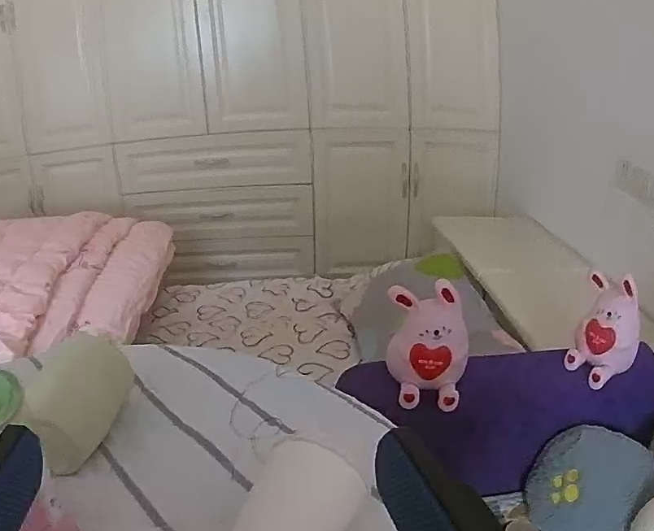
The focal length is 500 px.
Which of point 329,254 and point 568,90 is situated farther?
point 329,254

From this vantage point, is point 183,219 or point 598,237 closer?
point 598,237

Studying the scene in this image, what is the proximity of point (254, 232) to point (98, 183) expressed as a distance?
2.225ft

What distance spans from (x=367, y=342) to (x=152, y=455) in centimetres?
89.2

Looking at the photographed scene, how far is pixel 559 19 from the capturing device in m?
1.354

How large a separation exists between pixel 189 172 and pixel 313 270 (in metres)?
0.649

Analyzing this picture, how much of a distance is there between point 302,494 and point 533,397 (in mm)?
516

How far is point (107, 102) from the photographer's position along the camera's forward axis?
5.837 feet

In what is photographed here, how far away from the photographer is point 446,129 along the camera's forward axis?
193.8cm

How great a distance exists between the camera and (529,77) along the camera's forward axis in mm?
1633

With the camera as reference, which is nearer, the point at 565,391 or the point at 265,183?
the point at 565,391

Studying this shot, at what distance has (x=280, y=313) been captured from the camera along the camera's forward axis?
4.741ft

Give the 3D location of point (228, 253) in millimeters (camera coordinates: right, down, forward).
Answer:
(-405, -51, 2043)

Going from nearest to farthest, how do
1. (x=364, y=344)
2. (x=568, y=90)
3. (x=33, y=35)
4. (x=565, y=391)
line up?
(x=565, y=391) → (x=364, y=344) → (x=568, y=90) → (x=33, y=35)

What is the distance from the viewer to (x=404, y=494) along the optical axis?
0.317ft

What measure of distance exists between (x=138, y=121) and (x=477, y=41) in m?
1.392

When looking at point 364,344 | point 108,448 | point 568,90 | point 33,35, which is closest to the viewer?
point 108,448

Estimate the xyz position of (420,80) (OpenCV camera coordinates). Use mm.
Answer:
(394, -715, 1860)

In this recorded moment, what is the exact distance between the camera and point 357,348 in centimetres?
127.0

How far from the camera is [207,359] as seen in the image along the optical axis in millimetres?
486

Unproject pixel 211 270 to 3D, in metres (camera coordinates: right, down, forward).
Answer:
(-0.479, 0.019, 2.060)

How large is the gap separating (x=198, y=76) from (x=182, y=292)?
0.847 meters

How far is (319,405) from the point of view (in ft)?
1.395
